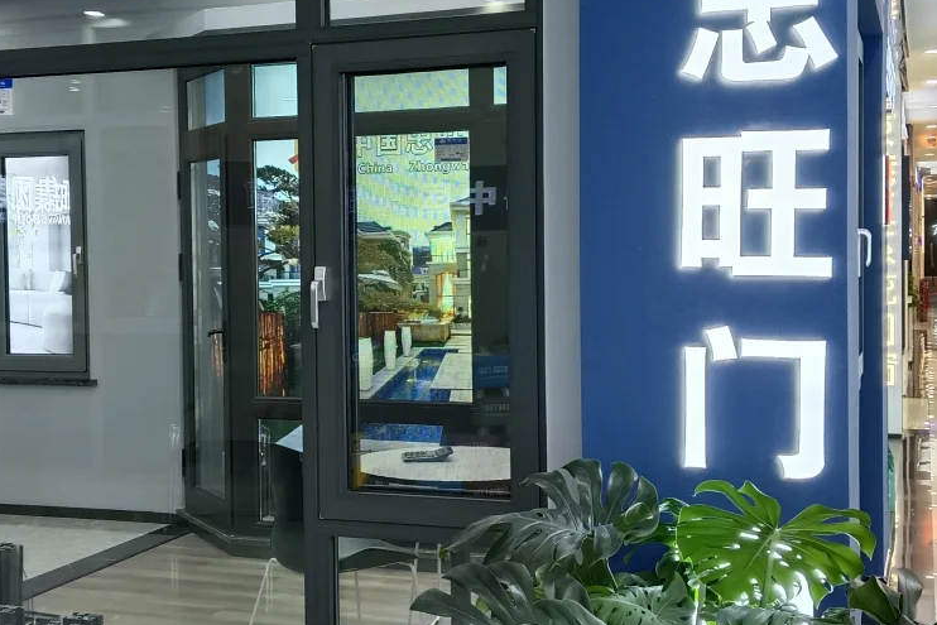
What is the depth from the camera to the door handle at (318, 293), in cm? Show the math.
Edge pixels: (320, 265), (318, 328)
Actual span across the line of sight ≈ 17.9 cm
Span in pixels = sqrt((320 - 318)^2 + (328 - 265)^2) = 63 px
Focal length ≈ 1370 px
Depth = focal length * actual span / span in pixels = 1370 * 17.9 / 63 = 389.3 cm
